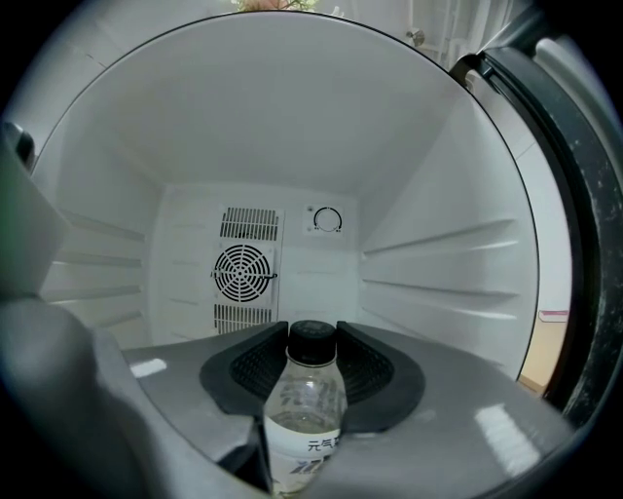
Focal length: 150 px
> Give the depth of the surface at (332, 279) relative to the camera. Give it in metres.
0.219 m.
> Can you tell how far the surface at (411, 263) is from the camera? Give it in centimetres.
12.3 cm.
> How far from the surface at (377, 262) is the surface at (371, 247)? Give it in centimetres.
2.4 cm.
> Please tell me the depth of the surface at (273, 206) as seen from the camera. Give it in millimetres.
221 mm.
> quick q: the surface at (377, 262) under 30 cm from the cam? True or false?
True.
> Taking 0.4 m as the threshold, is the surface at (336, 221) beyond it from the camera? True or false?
False.
